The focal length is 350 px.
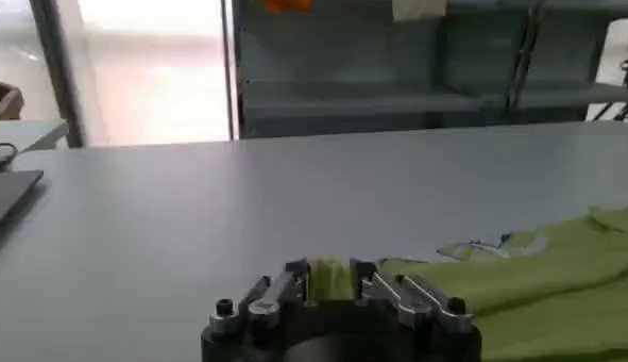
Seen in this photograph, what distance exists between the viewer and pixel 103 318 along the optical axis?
0.230 m

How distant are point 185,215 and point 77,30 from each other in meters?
1.504

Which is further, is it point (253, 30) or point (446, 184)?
point (253, 30)

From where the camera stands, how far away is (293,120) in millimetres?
1507

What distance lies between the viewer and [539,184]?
1.499ft

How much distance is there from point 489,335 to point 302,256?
0.489 feet

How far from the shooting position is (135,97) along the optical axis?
156.1cm

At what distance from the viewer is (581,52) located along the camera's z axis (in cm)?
184.5

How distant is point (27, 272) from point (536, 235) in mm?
443

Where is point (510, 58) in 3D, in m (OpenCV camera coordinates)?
(0.780, -0.487, 1.396)

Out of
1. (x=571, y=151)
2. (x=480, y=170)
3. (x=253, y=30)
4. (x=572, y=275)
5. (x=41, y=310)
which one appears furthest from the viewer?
(x=253, y=30)

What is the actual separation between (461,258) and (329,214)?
0.439 ft

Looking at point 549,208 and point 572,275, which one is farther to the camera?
point 549,208

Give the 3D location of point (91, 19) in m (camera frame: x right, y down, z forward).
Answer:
(-0.914, -0.662, 1.417)

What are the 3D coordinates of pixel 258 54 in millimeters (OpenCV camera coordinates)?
(-223, -505, 1405)

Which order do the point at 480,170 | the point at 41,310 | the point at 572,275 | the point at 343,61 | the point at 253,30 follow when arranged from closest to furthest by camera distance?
the point at 41,310 < the point at 572,275 < the point at 480,170 < the point at 253,30 < the point at 343,61

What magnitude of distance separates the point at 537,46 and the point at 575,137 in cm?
138.4

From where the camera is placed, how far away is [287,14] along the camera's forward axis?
4.504 feet

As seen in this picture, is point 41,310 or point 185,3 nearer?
point 41,310

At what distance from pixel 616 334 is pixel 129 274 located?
1.132 ft

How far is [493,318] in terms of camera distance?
239mm

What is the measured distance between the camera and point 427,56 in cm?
160.6

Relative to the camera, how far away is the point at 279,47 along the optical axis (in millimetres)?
1414
